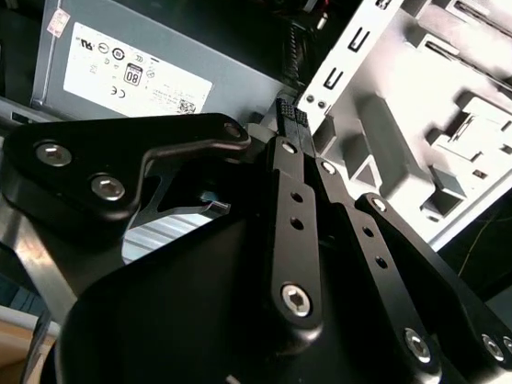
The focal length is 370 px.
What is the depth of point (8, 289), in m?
1.759
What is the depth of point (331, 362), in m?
0.066
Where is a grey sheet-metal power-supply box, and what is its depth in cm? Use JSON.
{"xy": [143, 39], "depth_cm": 19.0}
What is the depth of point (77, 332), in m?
0.053
